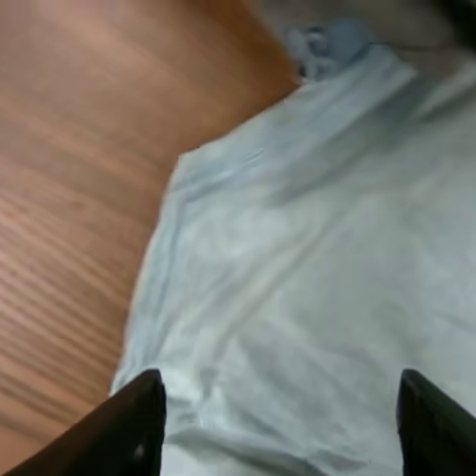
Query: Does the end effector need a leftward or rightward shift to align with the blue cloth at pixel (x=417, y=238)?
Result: I'm going with right.
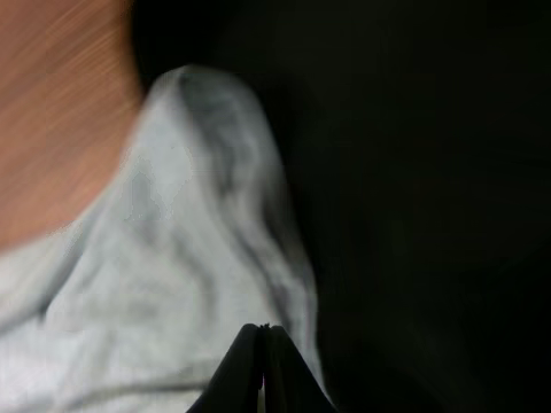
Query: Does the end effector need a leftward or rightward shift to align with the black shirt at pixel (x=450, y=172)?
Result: I'm going with right.
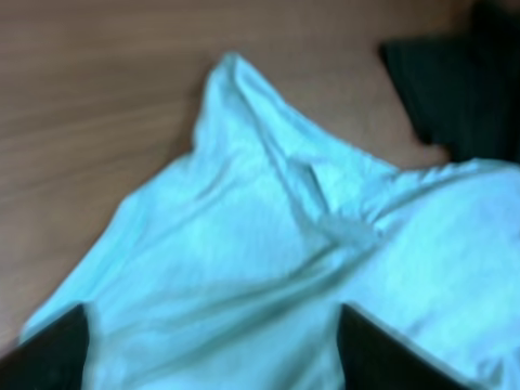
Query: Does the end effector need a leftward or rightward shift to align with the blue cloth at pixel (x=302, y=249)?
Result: I'm going with right.
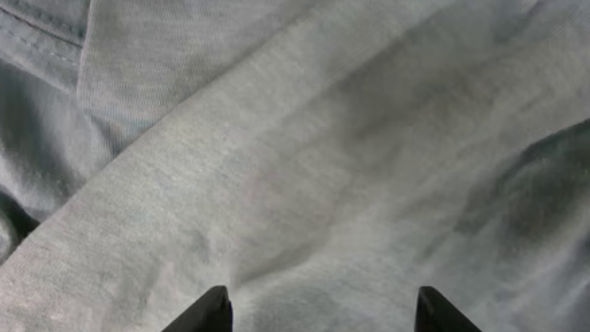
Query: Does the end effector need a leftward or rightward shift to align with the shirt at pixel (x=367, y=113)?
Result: I'm going with right.
